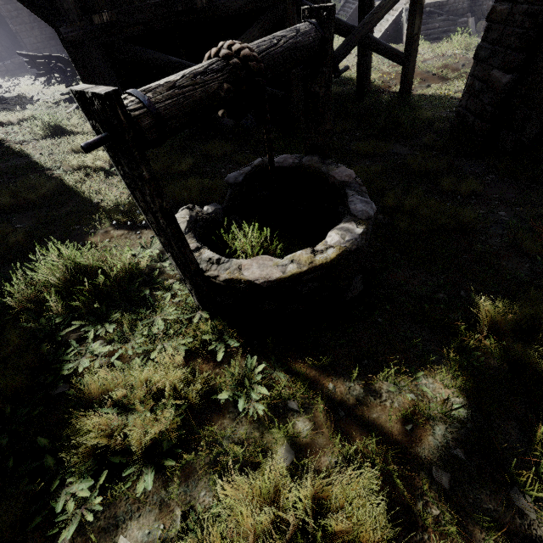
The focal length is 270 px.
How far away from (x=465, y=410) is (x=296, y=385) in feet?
3.75

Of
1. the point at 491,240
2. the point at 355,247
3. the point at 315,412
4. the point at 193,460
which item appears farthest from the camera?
the point at 491,240

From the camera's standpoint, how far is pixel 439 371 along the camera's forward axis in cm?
204

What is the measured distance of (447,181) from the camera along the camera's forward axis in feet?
17.1

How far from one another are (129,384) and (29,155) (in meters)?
7.36

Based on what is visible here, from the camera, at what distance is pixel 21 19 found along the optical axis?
2256cm

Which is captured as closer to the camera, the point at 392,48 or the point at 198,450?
the point at 198,450

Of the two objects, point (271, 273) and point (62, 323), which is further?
point (62, 323)

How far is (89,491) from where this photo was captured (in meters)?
1.44

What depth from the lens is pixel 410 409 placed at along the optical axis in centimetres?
186

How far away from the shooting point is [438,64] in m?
13.5

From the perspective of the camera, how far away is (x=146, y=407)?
5.85 ft

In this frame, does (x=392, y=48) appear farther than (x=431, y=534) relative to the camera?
Yes

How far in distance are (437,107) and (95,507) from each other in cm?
1327

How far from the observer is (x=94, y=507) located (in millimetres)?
1406

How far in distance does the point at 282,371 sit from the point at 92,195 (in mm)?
4411

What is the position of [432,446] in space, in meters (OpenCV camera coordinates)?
(0.99, 1.08, 1.67)

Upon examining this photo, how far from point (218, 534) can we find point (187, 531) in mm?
264

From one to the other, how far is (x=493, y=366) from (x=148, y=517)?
255cm

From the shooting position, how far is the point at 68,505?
4.57 ft

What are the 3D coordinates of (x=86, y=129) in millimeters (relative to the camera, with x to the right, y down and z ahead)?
(-5276, -4063, 7762)

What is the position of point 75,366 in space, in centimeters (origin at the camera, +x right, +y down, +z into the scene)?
(-147, 72, 204)

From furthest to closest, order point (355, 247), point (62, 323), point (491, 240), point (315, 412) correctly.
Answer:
point (491, 240)
point (62, 323)
point (355, 247)
point (315, 412)
